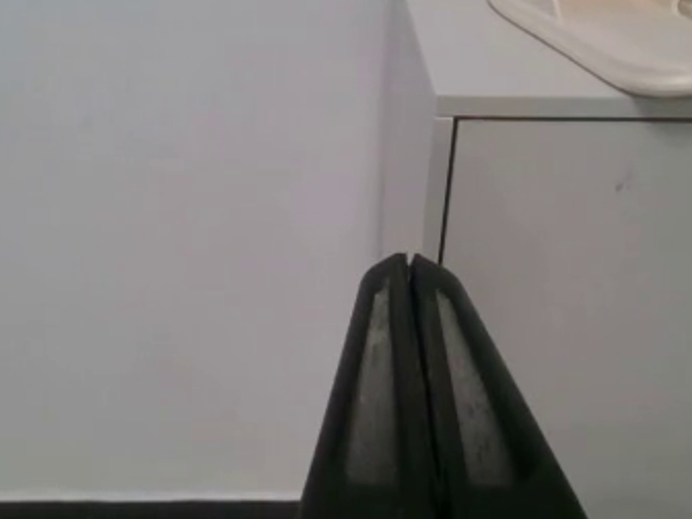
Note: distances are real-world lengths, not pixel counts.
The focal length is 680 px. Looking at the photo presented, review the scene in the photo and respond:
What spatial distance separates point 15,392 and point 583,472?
515 millimetres

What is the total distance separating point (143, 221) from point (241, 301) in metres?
0.105

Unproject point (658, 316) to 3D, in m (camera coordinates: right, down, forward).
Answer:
(0.143, 0.026, 0.305)

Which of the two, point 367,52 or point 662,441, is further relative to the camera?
point 367,52

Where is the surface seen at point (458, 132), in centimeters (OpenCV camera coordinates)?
(4.0, -4.6, 24.6)

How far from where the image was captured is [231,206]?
20.66 inches

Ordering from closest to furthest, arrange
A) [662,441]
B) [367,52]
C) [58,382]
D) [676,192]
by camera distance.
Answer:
[676,192] → [662,441] → [367,52] → [58,382]

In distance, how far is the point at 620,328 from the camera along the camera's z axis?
0.308m

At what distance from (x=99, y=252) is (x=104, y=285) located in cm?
3.3

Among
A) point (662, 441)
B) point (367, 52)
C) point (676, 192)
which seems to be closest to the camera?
point (676, 192)

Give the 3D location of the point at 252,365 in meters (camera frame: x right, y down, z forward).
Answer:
(-0.086, 0.098, 0.615)

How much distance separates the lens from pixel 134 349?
0.603 m

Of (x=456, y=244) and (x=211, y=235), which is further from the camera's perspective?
(x=211, y=235)

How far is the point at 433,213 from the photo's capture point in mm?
264

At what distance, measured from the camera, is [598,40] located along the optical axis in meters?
0.263

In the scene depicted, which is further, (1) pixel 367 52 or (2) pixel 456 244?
(1) pixel 367 52

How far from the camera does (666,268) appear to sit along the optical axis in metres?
0.290

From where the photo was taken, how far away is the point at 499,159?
25.4 centimetres

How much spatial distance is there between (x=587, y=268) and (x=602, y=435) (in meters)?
0.117

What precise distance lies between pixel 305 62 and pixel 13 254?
0.931ft

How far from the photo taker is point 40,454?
0.677 metres

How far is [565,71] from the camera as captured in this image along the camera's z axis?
0.261 metres

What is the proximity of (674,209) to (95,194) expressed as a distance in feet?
1.338
